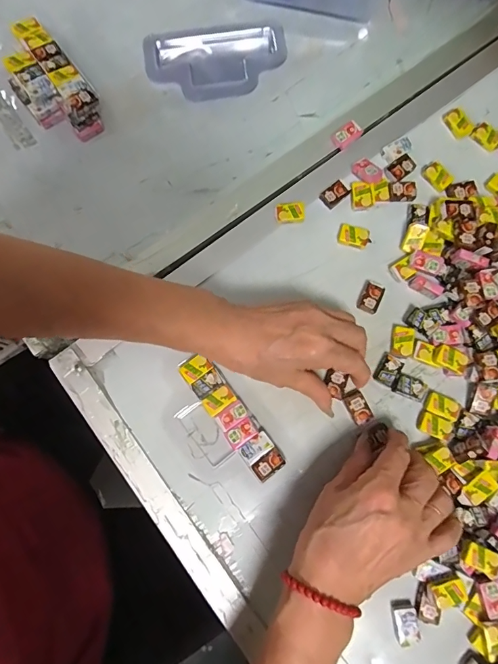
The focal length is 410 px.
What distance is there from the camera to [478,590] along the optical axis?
0.313 metres

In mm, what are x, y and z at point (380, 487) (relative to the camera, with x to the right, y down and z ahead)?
(88, 104, 274)

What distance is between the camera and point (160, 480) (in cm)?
33.9

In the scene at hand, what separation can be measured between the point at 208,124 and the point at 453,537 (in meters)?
0.411

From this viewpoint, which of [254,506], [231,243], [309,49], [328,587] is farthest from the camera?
[309,49]

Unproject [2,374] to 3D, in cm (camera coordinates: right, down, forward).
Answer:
(-29.0, 5.0, 48.3)

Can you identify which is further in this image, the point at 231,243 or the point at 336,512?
the point at 231,243

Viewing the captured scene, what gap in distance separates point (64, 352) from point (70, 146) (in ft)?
0.681

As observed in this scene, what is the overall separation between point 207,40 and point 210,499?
0.441 metres

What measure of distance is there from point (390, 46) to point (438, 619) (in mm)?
531

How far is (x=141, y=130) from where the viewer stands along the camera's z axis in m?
0.408

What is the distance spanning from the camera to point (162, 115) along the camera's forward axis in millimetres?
410

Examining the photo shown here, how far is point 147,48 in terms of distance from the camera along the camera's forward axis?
41.2cm

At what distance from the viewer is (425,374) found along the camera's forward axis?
358 millimetres

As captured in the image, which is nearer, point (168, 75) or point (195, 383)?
point (195, 383)

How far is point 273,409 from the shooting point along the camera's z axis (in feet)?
1.164

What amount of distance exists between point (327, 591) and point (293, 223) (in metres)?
0.290

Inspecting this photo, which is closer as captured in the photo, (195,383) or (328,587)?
(328,587)

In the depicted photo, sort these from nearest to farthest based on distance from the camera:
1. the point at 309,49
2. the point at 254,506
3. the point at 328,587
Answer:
the point at 328,587, the point at 254,506, the point at 309,49

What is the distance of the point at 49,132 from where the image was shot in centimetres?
40.8

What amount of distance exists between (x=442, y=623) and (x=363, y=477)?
0.142 m

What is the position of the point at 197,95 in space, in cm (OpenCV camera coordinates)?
(-5.2, -23.5, 40.9)

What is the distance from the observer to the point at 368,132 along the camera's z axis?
0.403 meters
